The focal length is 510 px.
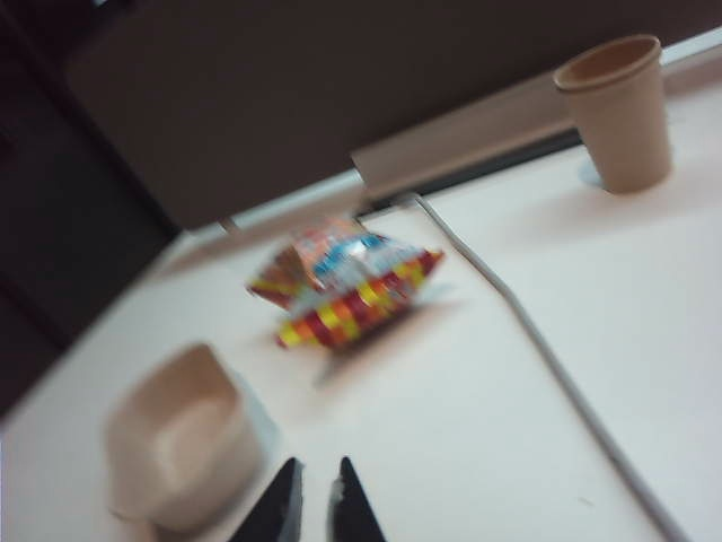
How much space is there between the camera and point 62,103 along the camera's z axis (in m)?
3.014

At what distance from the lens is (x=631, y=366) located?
0.281m

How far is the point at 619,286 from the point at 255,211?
0.680 m

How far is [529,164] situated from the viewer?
548mm

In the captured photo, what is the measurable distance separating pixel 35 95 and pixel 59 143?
289mm

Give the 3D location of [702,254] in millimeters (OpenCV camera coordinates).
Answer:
(208, -9, 321)

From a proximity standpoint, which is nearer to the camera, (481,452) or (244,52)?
(481,452)

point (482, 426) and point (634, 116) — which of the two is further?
point (634, 116)

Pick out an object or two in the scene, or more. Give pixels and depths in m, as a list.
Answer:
- bag (350, 283): 0.396 m
- box (182, 434): 0.464 m

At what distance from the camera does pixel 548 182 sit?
0.494 meters

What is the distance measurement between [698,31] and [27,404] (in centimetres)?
97.3

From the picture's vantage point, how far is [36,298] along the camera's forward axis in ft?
9.217

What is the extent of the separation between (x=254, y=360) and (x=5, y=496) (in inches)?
12.75

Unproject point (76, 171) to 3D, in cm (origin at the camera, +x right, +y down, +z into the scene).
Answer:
(-174.8, -58.9, 309.5)

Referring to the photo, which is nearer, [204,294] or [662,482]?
[662,482]

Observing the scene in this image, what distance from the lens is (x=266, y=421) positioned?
41.3cm

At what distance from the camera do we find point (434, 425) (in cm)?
32.0

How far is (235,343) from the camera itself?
0.558 metres
